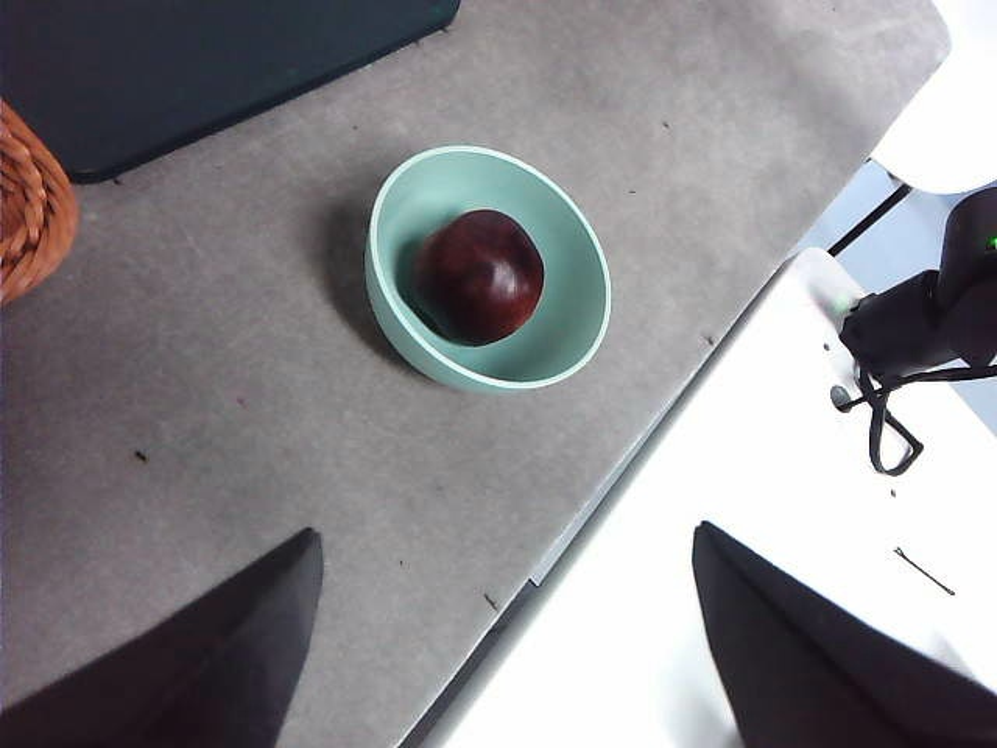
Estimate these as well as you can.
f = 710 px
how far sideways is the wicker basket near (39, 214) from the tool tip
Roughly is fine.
15 cm to the left.
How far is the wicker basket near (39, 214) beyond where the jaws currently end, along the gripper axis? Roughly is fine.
13 cm.
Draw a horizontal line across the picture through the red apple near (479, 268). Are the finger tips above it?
No.
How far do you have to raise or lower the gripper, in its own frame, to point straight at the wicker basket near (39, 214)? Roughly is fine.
4 cm up.
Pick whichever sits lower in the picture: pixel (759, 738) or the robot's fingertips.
Pixel (759, 738).
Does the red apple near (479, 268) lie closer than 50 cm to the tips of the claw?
Yes.
